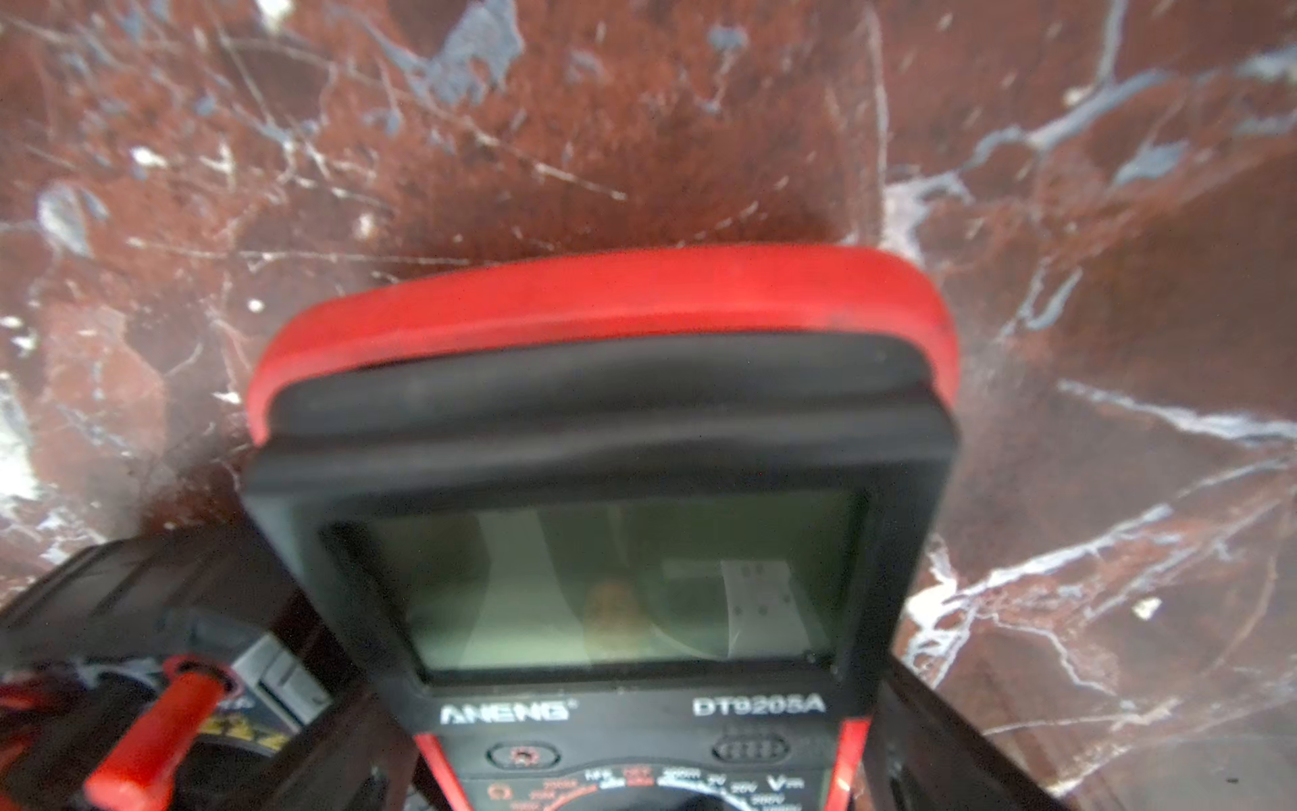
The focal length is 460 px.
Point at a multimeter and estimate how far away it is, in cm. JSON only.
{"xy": [588, 395], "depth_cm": 4.9}
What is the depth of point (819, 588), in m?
0.06
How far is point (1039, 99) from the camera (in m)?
0.06
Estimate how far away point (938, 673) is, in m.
0.12
